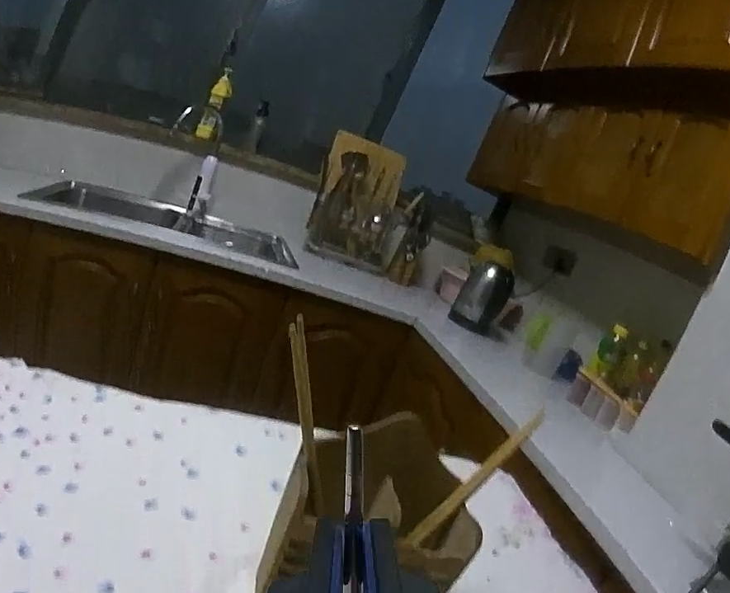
> For this image, determine the depth of the spot at pixel (669, 563). No need to be exact.
0.6 metres
> Q: distance between the spot at pixel (669, 563) and the spot at pixel (620, 54)? No need to be exact.
1.2 metres
> what is distance between the spot at pixel (169, 301) and the spot at pixel (517, 50)
No need to be exact.
1.5 metres
> Report the point-to-point distance between the spot at pixel (163, 389) and the spot at pixel (364, 0). No need to be exact.
1.7 metres
> Compute the depth of the spot at pixel (169, 301) in camera coordinates. No need to be exact.
1.3 metres
> Let me know the depth of the spot at pixel (163, 389). No need to be exact.
1.3 metres
